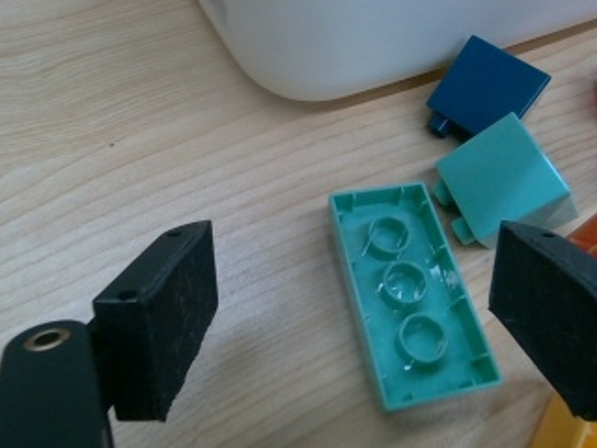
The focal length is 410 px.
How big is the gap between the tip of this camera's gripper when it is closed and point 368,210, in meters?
0.024

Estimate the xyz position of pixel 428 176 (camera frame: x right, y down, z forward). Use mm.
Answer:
(48, -18, 149)

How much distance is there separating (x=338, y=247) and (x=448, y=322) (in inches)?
1.59

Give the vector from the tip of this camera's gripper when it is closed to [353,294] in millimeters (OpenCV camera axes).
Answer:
(1, 13, 4)

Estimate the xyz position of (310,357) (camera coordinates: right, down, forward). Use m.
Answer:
(0.004, 0.038, 0.116)

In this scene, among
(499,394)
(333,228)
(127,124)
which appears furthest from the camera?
(127,124)

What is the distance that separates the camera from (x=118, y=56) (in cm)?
17.5

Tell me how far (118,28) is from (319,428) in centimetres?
18.4

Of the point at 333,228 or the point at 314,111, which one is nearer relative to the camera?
the point at 333,228

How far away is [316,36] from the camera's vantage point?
127 millimetres

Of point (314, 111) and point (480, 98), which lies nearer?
point (480, 98)

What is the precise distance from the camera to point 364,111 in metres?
0.165

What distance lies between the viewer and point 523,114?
0.452 feet

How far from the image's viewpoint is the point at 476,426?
0.107m

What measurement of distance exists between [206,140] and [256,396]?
92mm

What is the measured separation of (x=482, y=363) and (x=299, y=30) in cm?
11.1

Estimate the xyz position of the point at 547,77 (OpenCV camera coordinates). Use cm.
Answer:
(8.5, -5.0, 13.4)

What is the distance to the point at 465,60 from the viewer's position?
0.144m

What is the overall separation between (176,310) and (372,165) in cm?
9.8

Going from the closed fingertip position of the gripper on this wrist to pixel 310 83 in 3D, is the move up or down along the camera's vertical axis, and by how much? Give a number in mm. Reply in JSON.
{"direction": "up", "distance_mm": 58}

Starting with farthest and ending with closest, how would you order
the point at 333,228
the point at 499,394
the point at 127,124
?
the point at 127,124
the point at 333,228
the point at 499,394

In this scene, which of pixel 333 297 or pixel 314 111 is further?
pixel 314 111

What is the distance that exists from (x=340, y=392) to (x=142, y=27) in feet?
0.576

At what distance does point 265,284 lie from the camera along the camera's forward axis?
126 mm

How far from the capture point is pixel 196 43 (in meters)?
0.182

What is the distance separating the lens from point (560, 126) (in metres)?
0.165

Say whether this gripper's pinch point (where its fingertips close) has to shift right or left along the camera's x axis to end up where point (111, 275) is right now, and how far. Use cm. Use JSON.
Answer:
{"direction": "left", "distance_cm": 7.2}
